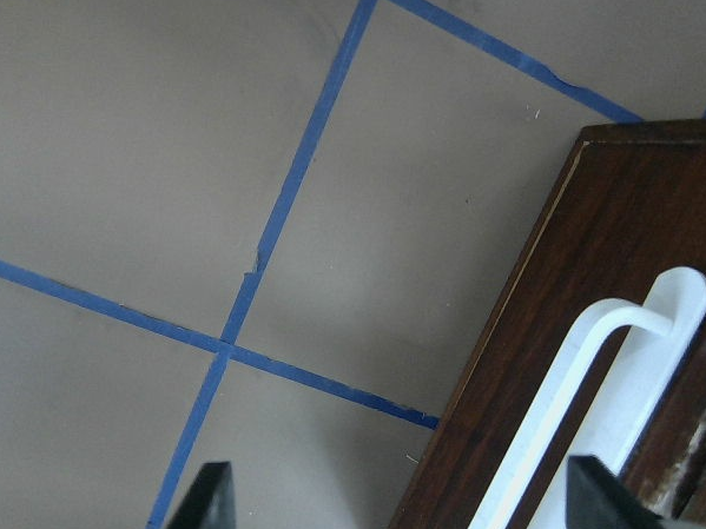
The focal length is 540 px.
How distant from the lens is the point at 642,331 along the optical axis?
0.715 ft

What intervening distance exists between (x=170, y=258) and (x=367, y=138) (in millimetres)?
145

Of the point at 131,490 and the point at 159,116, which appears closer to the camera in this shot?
the point at 159,116

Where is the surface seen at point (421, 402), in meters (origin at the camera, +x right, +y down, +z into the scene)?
(0.049, 0.098, 0.387)

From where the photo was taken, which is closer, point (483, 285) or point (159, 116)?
point (159, 116)

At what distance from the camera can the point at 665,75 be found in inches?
13.99

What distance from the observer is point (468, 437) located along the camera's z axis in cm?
34.3

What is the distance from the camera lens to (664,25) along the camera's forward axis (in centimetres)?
34.8

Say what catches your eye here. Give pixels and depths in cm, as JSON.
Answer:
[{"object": "handle", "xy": [621, 403], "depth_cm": 21.4}]

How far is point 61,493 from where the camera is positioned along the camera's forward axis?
370mm

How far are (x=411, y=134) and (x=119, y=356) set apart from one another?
0.772 ft

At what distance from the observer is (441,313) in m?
0.373

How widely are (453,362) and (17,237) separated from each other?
0.291 m

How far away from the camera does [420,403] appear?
0.387 metres

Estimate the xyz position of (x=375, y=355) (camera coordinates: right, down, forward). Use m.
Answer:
(0.015, 0.062, 0.374)

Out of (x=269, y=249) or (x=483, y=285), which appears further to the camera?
(x=483, y=285)

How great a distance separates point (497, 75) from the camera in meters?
0.342

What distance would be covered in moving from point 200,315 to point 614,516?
0.933 ft
